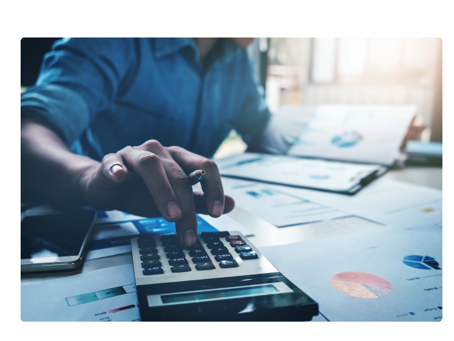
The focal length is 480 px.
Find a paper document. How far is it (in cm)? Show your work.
Pixel: (369, 273)
Edges: (263, 254), (441, 278)
Size in pixels = √((441 - 263)² + (278 - 254)²) = 180 px
Actual size ≈ 14.3 cm
Depth = focal length · actual size / size in pixels = 480 · 14.3 / 180 = 38.1 cm
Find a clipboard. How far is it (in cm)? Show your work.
Pixel: (301, 172)
Edges: (217, 164), (382, 174)
Size in pixels = √((382 - 217)² + (174 - 164)²) = 165 px
Actual size ≈ 23.1 cm
Depth = focal length · actual size / size in pixels = 480 · 23.1 / 165 = 67.2 cm
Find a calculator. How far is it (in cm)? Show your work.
Pixel: (213, 281)
Edges: (133, 266), (316, 303)
Size in pixels = √((316 - 133)² + (303 - 266)²) = 187 px
Actual size ≈ 13.3 cm
Depth = focal length · actual size / size in pixels = 480 · 13.3 / 187 = 34.1 cm
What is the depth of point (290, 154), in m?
0.799
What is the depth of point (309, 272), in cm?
37.8
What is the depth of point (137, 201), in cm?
45.4
